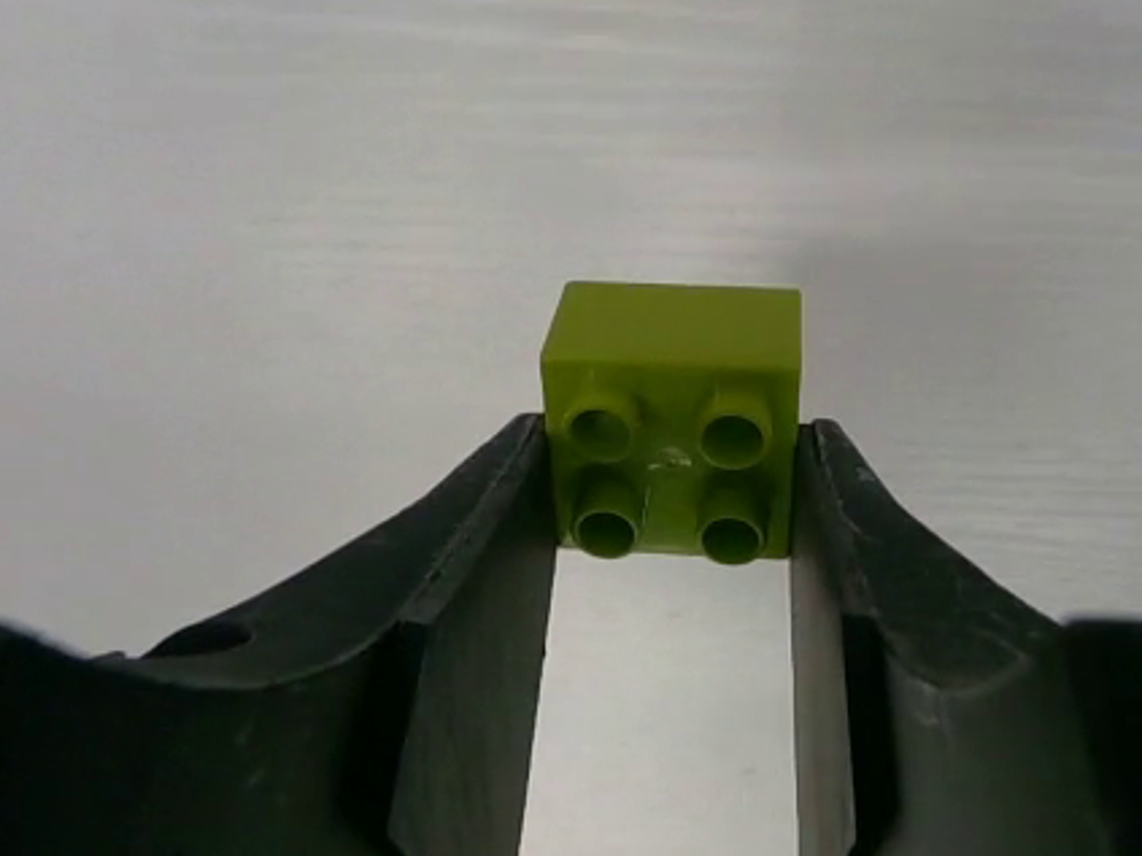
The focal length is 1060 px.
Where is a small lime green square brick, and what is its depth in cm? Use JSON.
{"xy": [673, 384], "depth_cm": 12.9}
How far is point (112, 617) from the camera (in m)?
0.25
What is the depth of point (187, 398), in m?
0.22
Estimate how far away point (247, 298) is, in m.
0.21
